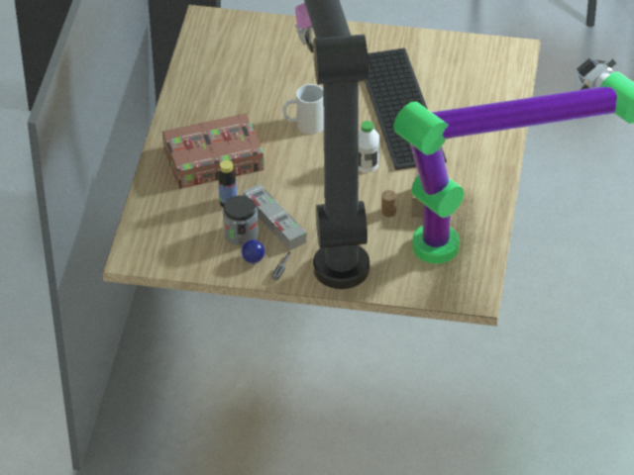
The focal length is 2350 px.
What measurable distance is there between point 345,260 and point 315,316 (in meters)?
1.007

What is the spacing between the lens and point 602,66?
18.052ft

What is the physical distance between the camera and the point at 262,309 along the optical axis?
21.259 ft

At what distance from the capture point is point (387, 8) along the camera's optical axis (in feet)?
24.237

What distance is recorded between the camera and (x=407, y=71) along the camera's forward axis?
6.016m

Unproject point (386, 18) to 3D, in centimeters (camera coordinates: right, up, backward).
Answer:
(21.9, 68.7, -735.3)

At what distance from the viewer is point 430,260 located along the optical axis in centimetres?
554.5

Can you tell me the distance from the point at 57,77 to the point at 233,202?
0.522 m

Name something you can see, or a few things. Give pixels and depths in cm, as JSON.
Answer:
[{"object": "bottle", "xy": [368, 147], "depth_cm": 571.8}]

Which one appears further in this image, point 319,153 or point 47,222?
point 319,153

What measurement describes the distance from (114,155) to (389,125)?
73.5cm

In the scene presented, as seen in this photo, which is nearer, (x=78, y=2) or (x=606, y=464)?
(x=78, y=2)

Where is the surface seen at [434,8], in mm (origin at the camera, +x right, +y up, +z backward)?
(369, 721, -7385)

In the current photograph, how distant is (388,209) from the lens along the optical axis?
564.8 cm

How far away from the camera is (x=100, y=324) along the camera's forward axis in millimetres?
6128

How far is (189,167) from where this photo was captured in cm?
570.9

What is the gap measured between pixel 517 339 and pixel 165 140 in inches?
47.96

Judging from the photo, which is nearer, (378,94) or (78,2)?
(78,2)
